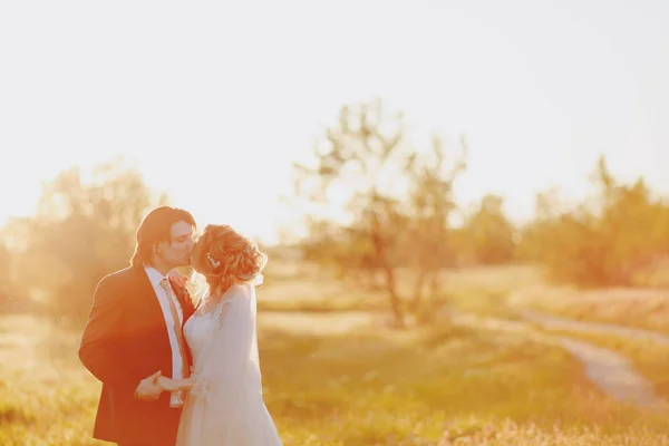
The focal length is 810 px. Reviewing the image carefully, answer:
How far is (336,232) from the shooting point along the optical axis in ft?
106

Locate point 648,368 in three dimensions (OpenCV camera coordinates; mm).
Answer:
(8263, 3831, 21297)

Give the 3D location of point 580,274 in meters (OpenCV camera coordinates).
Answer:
(17.00, 3.59, 55.94)

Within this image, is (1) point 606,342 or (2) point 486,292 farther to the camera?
(2) point 486,292

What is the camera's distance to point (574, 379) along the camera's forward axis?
62.0ft

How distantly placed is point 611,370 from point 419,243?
12.6 m

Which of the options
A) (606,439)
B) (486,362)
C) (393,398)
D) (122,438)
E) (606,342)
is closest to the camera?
(122,438)

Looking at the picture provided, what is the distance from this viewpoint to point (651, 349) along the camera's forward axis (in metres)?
24.8

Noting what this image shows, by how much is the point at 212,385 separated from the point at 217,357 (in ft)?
0.77

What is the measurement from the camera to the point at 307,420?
1288cm

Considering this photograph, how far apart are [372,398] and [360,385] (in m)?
3.50

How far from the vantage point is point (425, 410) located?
14594mm

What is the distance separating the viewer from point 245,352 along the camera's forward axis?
6219mm

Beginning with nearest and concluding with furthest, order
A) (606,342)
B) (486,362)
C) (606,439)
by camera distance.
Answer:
(606,439) < (486,362) < (606,342)

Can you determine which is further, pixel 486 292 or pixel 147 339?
pixel 486 292

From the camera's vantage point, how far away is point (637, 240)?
2028 inches

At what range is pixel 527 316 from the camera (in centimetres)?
4647

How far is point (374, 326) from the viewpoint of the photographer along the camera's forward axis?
35.8 m

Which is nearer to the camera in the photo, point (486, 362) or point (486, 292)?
point (486, 362)

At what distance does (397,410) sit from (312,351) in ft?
44.6

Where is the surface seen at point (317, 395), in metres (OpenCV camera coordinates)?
(-0.36, 3.56, 16.73)

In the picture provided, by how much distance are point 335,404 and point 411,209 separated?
61.9 feet

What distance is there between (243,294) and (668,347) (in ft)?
72.4
